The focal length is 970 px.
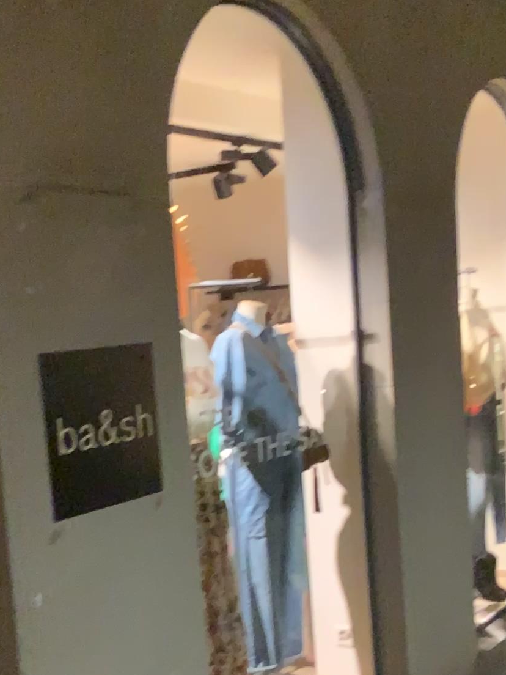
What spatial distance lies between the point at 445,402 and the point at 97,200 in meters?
2.08

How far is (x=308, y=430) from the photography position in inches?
148

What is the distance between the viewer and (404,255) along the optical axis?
12.8 ft

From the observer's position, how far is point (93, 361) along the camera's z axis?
2412 millimetres

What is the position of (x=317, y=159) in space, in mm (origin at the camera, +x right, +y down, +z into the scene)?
(246, -676, 3809)

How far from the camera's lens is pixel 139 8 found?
2.62m

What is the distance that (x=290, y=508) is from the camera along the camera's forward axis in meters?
3.53

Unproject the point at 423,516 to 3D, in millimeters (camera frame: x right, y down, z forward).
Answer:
(689, 727, 3929)

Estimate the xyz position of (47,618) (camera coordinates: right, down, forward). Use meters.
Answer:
(-0.48, 0.66, 2.23)

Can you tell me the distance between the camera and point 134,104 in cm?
260

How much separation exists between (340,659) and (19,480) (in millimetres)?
2146

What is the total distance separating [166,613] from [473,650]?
2.35 m

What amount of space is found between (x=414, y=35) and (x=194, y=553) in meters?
2.31

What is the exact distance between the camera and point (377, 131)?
12.3 feet

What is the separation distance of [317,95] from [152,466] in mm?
1756

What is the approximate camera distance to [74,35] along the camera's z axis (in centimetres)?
241

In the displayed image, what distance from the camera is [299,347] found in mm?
3906
